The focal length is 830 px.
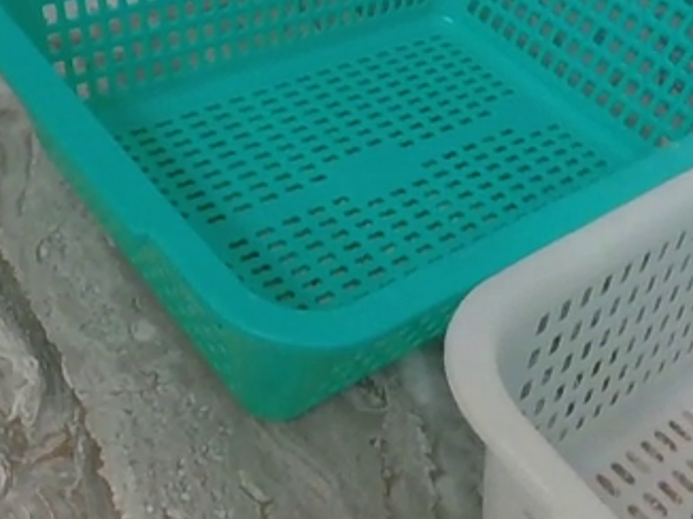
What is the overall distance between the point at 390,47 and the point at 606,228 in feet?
0.916

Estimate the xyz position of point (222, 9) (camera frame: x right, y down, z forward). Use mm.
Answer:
(-65, -130, 436)

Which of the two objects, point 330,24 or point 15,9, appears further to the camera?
point 330,24

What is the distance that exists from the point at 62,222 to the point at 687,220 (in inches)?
10.06

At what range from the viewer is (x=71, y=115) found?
0.258 meters

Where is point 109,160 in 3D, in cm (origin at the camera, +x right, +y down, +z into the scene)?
(-7.2, -3.0, 24.7)

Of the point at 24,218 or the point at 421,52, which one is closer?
the point at 24,218

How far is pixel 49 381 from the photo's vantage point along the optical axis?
0.311 metres

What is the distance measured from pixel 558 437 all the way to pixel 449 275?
105mm

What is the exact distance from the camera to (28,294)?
1.106 ft

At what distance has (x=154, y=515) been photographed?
0.282 meters

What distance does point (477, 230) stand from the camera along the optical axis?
412 millimetres

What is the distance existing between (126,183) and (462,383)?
0.368 feet

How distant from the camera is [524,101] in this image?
19.79 inches

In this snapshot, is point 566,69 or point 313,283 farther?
point 566,69

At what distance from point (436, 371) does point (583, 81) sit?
226 mm

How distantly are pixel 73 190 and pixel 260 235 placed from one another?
9.1 cm

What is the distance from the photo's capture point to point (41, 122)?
0.256 m

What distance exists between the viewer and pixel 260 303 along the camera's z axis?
0.220 metres

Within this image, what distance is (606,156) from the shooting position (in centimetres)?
47.8

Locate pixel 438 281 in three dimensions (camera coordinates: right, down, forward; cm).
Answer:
(2.6, 0.7, 23.9)

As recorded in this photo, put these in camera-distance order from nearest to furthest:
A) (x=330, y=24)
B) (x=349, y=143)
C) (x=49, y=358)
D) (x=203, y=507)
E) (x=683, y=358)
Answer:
(x=203, y=507) → (x=49, y=358) → (x=683, y=358) → (x=349, y=143) → (x=330, y=24)

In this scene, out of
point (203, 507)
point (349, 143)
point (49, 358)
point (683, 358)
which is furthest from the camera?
point (349, 143)
